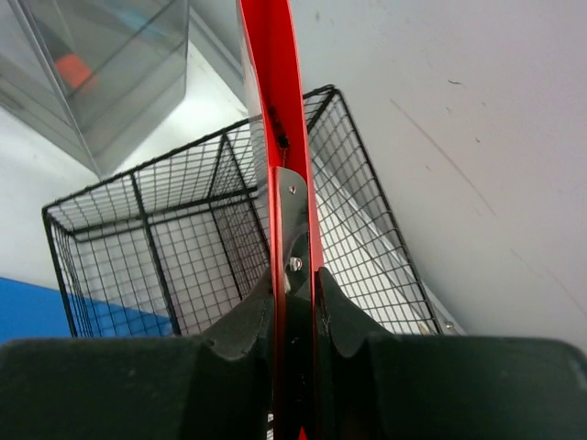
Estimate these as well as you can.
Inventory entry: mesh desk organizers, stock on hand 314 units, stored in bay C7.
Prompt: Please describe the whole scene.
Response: A dark gripper at the bottom of the view is lined up with a thin, upright red item that has a dark strip along its edge. Behind it is a black wire mesh basket on a pale surface, next to a scuffed white wall. A clear container sits at the top left, and something flat and blue shows at the lower left.

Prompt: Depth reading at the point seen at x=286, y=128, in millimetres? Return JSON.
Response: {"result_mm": 149}

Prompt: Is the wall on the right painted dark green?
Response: No, the wall on the right is white or pale grey, with some scuff marks.

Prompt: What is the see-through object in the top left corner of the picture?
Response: It looks like a clear plastic box or container.

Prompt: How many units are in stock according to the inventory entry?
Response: The entry lists 314 units in stock.

